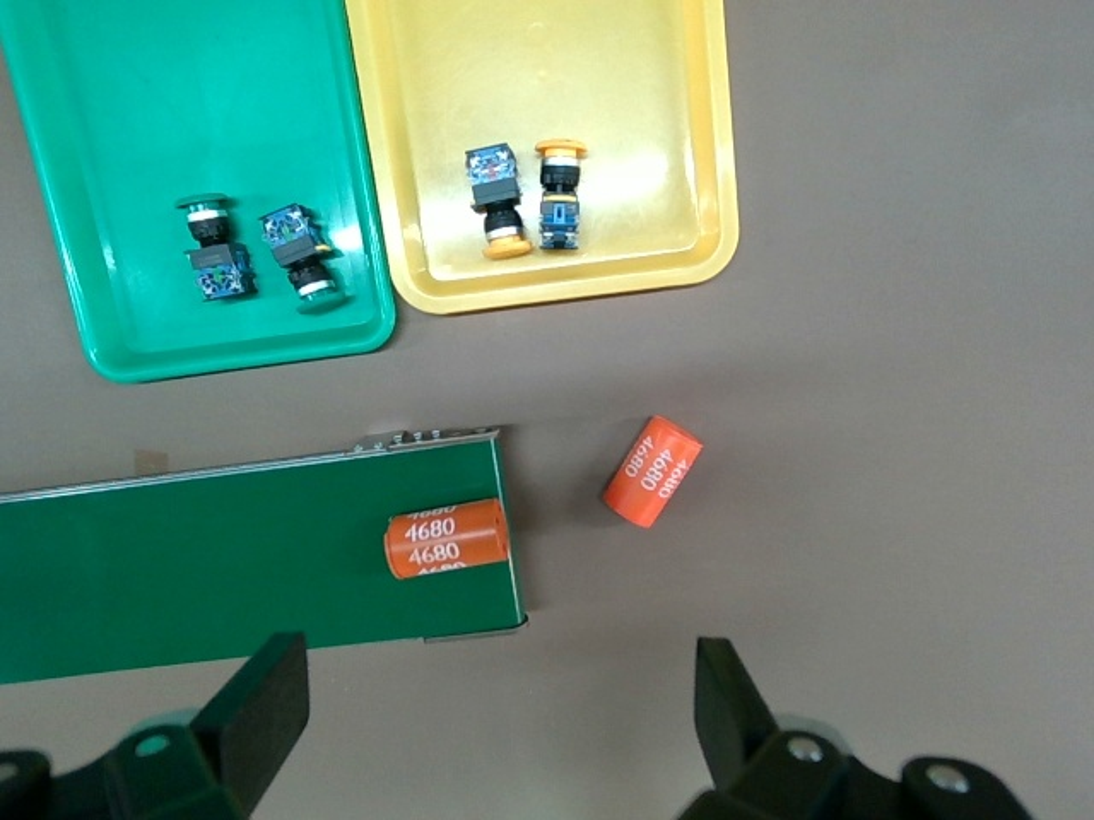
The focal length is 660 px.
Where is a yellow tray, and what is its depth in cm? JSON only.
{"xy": [624, 77], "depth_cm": 49.8}
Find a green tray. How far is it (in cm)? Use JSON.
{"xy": [161, 101], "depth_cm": 50.8}
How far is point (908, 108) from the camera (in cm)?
49.9
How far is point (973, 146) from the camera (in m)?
0.503
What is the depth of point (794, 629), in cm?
58.1
